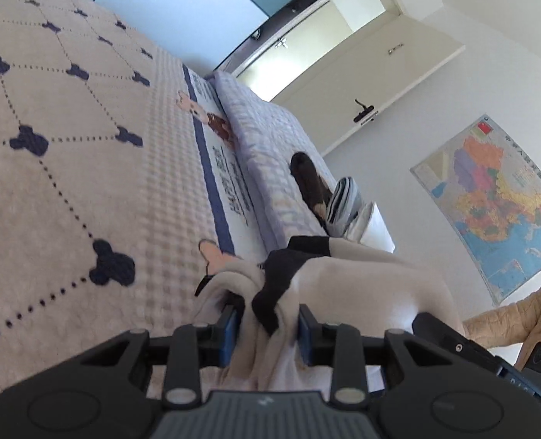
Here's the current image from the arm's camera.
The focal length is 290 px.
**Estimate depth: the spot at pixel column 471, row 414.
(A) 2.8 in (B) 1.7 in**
B

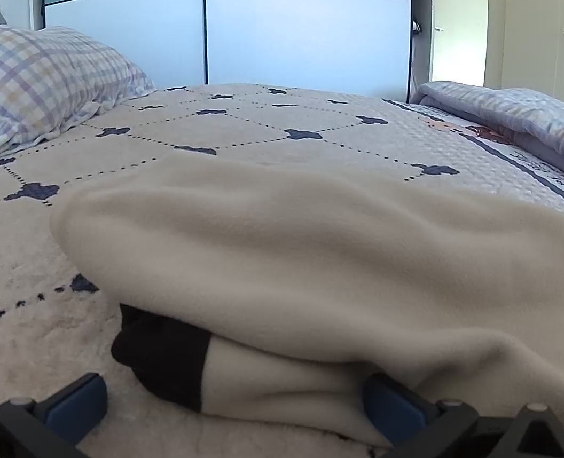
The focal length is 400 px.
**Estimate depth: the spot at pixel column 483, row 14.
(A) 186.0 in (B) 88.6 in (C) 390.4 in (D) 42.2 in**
B

